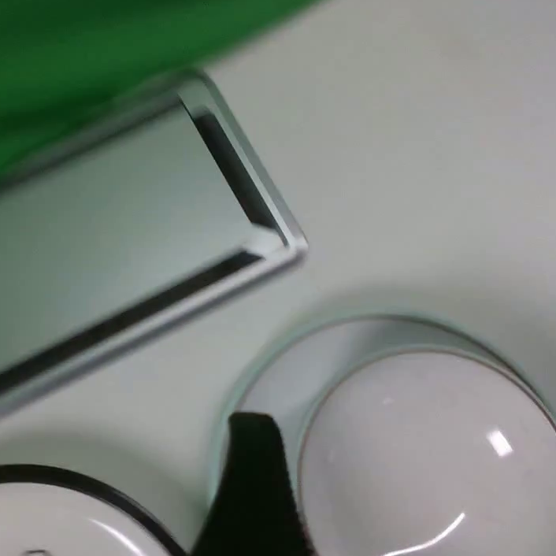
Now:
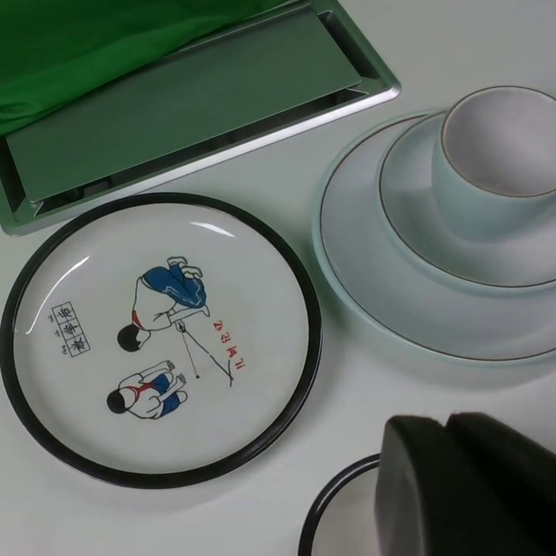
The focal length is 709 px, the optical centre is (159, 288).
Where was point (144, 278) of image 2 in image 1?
out of view
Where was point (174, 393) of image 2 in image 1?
out of view
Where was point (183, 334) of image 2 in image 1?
out of view
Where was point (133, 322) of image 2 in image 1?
out of view
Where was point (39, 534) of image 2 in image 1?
out of view
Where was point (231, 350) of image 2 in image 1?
out of view
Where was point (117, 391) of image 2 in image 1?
out of view
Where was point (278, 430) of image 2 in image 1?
out of view
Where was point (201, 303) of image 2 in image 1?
out of view
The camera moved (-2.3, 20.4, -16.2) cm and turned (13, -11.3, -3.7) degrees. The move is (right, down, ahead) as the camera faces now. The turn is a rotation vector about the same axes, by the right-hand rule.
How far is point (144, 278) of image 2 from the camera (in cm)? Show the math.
Match in image 1: out of view, so can't triangulate
Depth by eye: about 45.0 cm
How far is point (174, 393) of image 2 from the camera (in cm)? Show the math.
Match in image 1: out of view, so can't triangulate
Depth by eye: about 41.2 cm
